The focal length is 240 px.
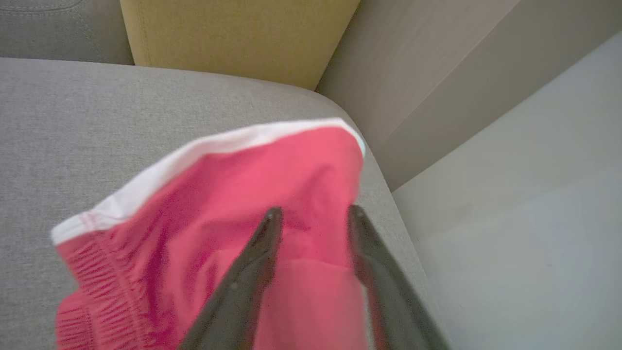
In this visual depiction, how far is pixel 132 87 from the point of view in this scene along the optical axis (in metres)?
0.232

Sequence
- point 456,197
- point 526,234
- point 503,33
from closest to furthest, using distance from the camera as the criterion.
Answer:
point 503,33
point 526,234
point 456,197

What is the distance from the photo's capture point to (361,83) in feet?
1.279

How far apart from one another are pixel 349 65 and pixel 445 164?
0.331 m

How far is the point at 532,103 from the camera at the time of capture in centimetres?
40.7

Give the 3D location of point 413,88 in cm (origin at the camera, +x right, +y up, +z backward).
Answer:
(13.7, 14.3, -31.7)

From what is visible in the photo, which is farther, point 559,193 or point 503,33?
point 559,193

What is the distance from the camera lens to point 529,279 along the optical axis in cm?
44.5

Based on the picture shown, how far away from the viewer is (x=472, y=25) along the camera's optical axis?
0.246 meters

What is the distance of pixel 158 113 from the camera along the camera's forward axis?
0.738ft

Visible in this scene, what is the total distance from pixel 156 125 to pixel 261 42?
18.9cm

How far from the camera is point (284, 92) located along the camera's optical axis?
1.081 feet

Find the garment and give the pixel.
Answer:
(195, 219)

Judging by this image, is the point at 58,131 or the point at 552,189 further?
the point at 552,189

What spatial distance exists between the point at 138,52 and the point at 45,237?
0.293 metres

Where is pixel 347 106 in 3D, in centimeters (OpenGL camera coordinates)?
(6.5, 15.8, -42.7)

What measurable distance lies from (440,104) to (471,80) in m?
0.045

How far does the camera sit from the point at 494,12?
0.747ft
